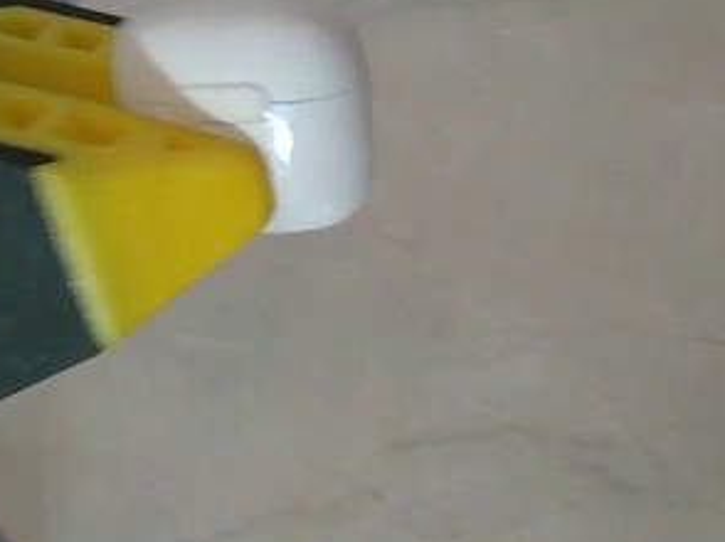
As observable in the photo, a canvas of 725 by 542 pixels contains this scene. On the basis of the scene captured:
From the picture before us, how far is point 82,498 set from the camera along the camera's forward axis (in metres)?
0.530

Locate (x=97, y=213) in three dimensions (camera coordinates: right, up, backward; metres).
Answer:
(-0.041, 0.009, -0.153)

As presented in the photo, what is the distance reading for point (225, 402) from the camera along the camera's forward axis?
0.464 m

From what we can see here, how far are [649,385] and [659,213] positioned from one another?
59mm

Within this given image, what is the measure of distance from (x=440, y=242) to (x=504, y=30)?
0.091m

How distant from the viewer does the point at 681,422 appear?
0.303 meters

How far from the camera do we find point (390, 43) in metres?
0.442

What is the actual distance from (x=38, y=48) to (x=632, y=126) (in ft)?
0.738

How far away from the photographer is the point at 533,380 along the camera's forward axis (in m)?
0.345

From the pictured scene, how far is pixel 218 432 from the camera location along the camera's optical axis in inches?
18.22

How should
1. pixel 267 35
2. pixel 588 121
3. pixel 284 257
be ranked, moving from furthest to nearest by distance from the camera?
1. pixel 284 257
2. pixel 588 121
3. pixel 267 35

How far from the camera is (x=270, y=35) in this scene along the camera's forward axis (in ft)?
0.517

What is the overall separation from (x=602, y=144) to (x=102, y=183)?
23.6cm

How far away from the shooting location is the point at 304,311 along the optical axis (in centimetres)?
44.0

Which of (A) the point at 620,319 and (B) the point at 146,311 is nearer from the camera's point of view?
(B) the point at 146,311

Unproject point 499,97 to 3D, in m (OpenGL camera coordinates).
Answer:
(0.055, 0.070, -0.388)

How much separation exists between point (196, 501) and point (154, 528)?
3.5 centimetres

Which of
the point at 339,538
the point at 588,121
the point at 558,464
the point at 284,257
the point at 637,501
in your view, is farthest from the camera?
the point at 284,257

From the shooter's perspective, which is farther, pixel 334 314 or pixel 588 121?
pixel 334 314

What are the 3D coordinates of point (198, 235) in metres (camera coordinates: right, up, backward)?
(-0.027, 0.006, -0.164)

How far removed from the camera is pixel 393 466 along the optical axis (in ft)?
1.254

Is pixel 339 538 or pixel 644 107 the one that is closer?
pixel 644 107

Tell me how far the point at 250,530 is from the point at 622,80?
248mm
